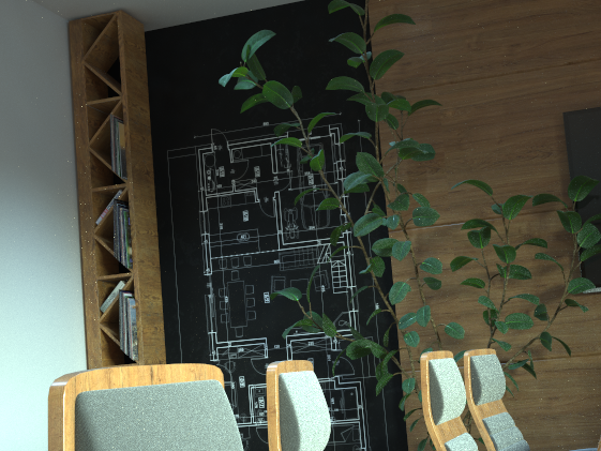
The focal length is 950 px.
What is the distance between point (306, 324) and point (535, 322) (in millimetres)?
1453

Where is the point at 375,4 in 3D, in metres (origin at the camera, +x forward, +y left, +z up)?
(6.56, -0.52, 1.51)

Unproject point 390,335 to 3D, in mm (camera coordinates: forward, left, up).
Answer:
(6354, -608, -745)

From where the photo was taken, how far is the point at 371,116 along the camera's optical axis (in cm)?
500

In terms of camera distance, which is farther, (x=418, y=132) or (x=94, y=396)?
(x=418, y=132)

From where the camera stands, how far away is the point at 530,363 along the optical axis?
5.81 metres

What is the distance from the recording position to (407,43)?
6452mm

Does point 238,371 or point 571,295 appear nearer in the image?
point 571,295

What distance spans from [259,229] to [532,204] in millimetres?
1946

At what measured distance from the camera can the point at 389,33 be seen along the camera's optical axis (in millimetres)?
6503

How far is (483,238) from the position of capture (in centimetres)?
560

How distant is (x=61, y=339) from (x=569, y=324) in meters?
3.30

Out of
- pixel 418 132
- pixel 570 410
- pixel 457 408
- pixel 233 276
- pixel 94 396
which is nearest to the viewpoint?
pixel 94 396

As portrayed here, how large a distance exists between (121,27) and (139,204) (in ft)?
4.06

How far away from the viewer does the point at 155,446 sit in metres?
1.09

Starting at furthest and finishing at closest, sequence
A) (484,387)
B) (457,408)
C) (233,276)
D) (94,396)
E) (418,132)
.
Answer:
(233,276)
(418,132)
(484,387)
(457,408)
(94,396)

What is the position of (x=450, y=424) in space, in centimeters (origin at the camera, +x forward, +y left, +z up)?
(282, -45, -60)

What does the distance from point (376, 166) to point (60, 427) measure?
13.6 feet

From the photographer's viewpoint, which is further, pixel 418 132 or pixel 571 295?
pixel 418 132

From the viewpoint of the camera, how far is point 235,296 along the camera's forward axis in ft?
22.2

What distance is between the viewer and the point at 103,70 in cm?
706

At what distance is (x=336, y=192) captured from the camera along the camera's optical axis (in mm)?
6600

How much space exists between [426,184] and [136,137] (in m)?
2.05
